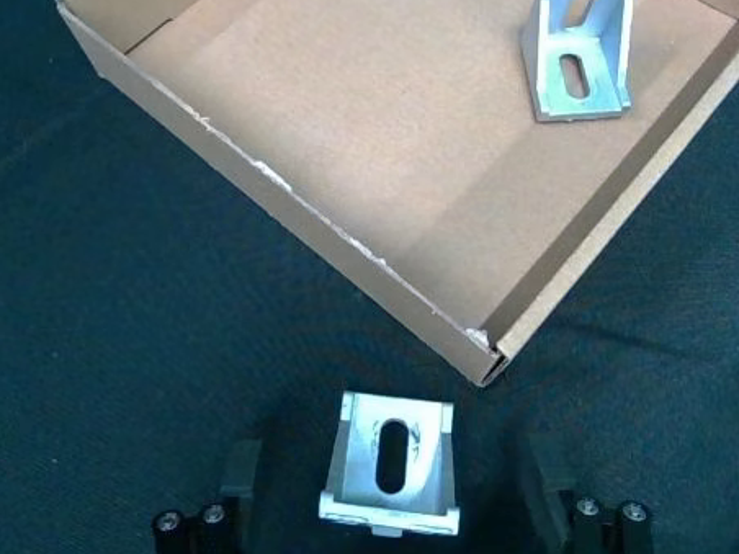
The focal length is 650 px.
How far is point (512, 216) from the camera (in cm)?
23.3
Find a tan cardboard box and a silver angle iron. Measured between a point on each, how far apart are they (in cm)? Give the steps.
Tan cardboard box: at (298, 208), depth ≈ 20.2 cm
Silver angle iron: at (391, 458), depth ≈ 19.0 cm
Difference in the image plane ≈ 8.0 cm
Depth difference = 20.2 − 19.0 = 1.2 cm
Straight-line distance = √(difference in the image plane² + depth difference²) = √(8.0² + 1.2²) = 8.1 cm
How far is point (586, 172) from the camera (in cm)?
24.0
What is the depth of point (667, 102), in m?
0.25
